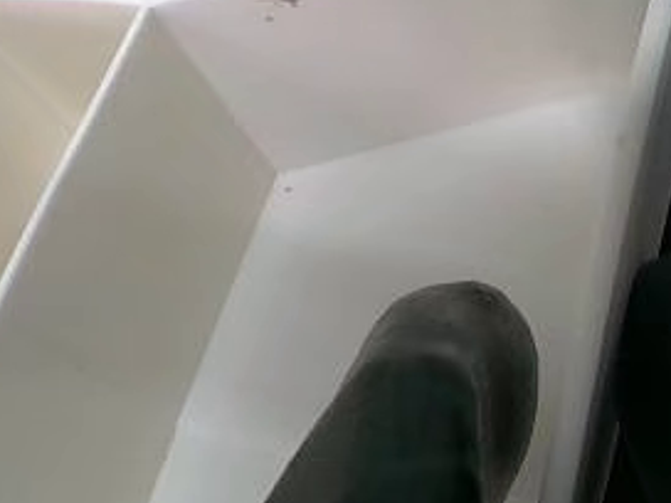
What's the distance from my viewpoint to the surface at (112, 240)? Roughly is fine. -> 14 cm
What's the distance to the surface at (615, 425) from the camera position? Roughly is fine. -> 9 cm
How far is the surface at (467, 77) from where the picture was taken? Roughly is fine. -> 14 cm
What's the distance from my viewpoint to the surface at (536, 62)? Roughly is fine. -> 14 cm
I'm trying to figure out if the surface at (262, 48) or the surface at (506, 390) is closer to the camera. Which? -> the surface at (506, 390)
how far away is the surface at (571, 376) from the camera in this shot
Roughly is fine. -> 8 cm
In three-dimensional space, how far apart are the surface at (506, 390) and the surface at (615, 425)? Roughly is fine. -> 2 cm
Roughly how far is the surface at (536, 62) from the surface at (571, 376) in the actual scene? Roughly is fine. -> 7 cm
